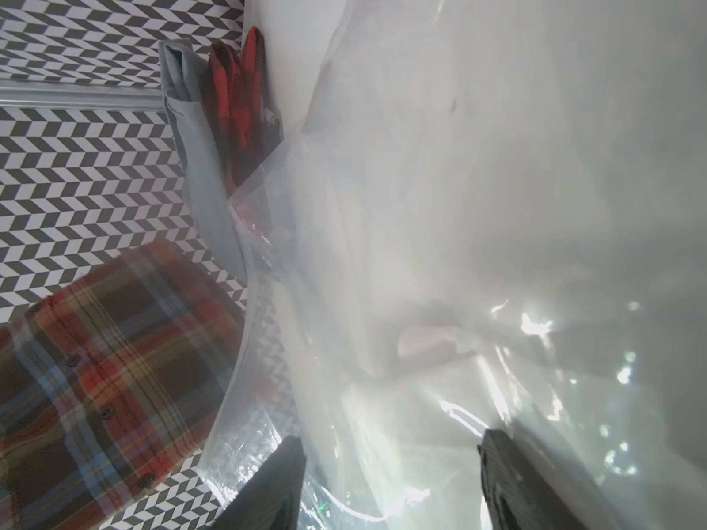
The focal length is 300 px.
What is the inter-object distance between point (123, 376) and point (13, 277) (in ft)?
1.162

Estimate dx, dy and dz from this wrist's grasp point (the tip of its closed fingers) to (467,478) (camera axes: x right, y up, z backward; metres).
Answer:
(0.043, -0.027, -0.021)

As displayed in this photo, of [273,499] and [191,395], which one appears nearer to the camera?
[273,499]

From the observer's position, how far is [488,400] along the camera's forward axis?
0.107 m

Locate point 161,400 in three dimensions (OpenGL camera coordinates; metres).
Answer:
(-0.238, -0.158, -0.370)

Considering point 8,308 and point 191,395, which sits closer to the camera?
point 191,395

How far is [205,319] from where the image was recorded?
42.5 centimetres

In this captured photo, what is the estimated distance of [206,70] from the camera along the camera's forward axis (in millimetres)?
294

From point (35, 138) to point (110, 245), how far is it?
18.9cm

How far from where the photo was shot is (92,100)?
52.4 centimetres

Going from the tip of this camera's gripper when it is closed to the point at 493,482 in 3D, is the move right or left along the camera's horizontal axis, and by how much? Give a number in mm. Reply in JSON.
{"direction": "right", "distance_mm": 35}

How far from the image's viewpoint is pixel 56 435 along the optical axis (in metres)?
0.335

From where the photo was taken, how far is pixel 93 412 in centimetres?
34.6

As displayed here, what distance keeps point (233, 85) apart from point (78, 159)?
0.445m

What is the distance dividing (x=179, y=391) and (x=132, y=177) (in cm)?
43.0

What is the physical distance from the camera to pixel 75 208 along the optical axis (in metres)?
0.548

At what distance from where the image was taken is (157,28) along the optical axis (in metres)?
0.416

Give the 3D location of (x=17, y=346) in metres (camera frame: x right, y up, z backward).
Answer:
(-0.411, -0.092, -0.366)

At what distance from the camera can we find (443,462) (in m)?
0.125

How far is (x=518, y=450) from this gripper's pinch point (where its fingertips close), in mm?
45

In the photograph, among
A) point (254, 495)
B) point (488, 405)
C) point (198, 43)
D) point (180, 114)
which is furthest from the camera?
point (198, 43)

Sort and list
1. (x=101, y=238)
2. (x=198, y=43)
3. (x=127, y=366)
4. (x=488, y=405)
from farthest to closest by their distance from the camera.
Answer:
1. (x=101, y=238)
2. (x=198, y=43)
3. (x=127, y=366)
4. (x=488, y=405)

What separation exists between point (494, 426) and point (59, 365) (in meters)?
0.486

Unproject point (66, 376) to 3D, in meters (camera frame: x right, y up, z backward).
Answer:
(-0.345, -0.125, -0.358)

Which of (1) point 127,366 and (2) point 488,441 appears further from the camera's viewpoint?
(1) point 127,366

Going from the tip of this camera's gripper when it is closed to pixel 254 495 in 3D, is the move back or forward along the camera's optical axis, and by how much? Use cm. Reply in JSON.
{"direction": "back", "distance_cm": 2.9}

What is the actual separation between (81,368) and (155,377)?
3.40 inches
